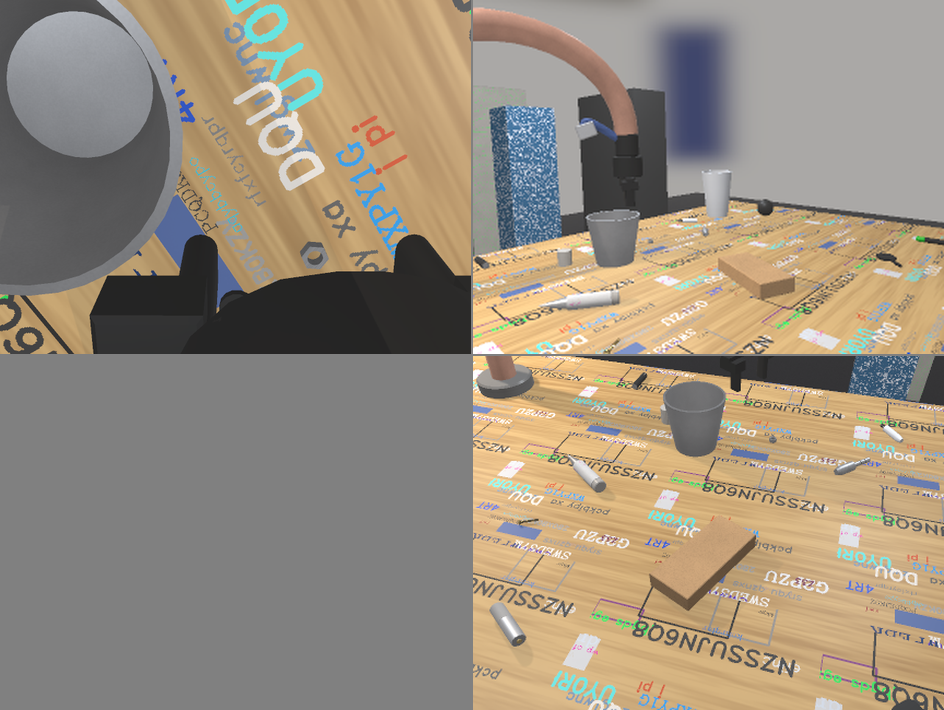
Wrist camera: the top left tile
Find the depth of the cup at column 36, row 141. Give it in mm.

200 mm

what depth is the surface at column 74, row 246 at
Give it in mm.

151 mm

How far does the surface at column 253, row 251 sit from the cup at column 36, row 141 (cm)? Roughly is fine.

10 cm

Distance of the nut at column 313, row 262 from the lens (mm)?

222 mm

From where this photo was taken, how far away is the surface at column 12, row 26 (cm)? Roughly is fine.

18 cm

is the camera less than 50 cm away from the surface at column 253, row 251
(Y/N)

Y

